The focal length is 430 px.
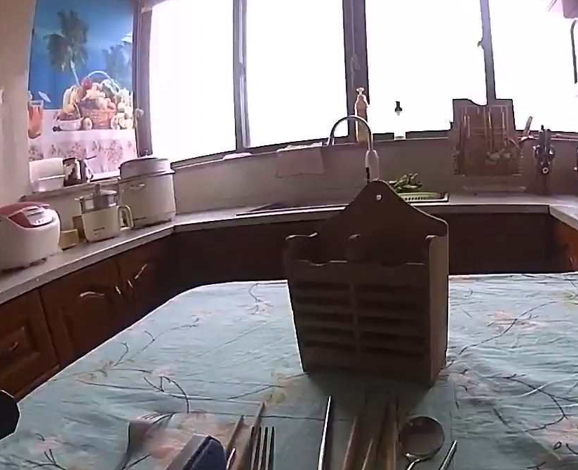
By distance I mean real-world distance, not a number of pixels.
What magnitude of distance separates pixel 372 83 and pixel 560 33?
948 millimetres

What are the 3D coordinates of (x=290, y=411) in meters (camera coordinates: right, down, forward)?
(-0.003, 0.141, 0.331)

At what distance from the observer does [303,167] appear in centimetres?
200.7

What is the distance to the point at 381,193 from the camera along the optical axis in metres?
0.40

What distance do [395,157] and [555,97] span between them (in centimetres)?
82.6

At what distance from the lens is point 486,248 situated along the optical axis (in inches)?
49.01

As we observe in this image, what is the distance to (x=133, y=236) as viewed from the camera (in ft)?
4.86

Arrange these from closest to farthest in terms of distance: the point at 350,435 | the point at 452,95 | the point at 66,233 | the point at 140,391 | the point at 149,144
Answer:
the point at 350,435 → the point at 140,391 → the point at 66,233 → the point at 452,95 → the point at 149,144

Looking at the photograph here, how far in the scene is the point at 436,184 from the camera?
5.978 feet

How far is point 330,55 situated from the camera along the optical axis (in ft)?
6.66

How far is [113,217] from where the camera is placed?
5.127 feet

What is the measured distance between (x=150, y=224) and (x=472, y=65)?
158.4cm

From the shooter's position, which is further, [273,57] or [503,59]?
[273,57]

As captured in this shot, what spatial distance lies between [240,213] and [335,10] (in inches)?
46.00

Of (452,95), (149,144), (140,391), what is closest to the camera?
(140,391)

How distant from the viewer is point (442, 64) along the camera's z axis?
183.6cm

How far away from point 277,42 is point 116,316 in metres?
1.53

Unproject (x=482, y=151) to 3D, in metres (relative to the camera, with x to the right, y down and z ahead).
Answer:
(0.740, -0.354, 1.562)

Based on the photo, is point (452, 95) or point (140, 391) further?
point (452, 95)

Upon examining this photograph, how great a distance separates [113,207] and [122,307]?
0.40 metres

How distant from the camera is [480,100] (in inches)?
70.75

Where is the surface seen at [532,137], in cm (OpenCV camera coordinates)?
(93.8, -42.9, 150.8)
